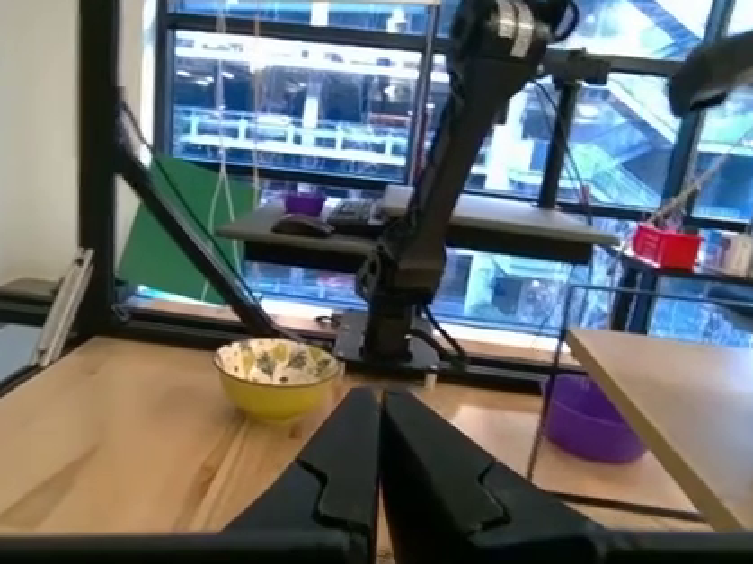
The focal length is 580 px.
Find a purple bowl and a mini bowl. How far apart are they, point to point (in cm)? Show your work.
Purple bowl: pixel (590, 431), depth ~ 54.7 cm
Mini bowl: pixel (263, 392), depth ~ 53.1 cm
Gap across the image ~ 31.0 cm
Depth gap = 54.7 - 53.1 = 1.6 cm
Distance = sqrt(gap across the image**2 + depth gap**2) = sqrt(31.0**2 + 1.6**2) = 31.0 cm
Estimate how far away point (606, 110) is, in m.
3.269
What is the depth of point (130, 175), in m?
0.685
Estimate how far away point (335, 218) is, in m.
1.258
